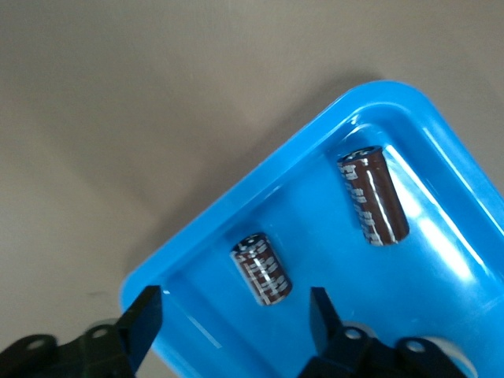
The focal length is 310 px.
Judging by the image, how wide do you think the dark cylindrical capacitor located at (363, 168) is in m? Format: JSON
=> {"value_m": 0.027}
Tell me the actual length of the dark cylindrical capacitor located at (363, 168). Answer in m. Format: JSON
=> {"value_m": 0.065}
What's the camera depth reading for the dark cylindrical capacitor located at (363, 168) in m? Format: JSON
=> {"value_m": 0.191}
